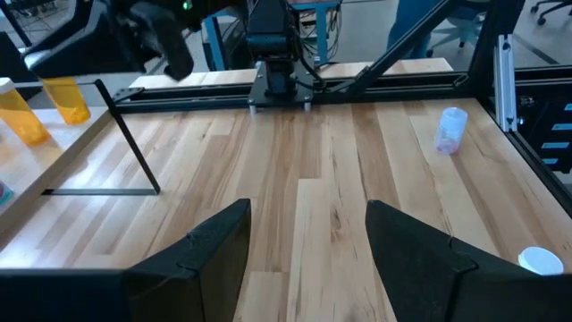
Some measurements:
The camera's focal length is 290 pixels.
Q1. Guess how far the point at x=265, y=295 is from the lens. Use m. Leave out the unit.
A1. 0.298

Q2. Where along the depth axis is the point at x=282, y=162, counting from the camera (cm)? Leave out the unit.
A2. 45.0

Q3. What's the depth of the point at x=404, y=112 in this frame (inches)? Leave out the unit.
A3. 20.4

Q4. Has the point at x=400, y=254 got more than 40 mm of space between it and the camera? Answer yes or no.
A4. yes

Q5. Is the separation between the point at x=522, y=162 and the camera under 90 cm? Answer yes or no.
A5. yes

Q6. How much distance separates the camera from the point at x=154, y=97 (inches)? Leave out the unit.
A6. 25.4

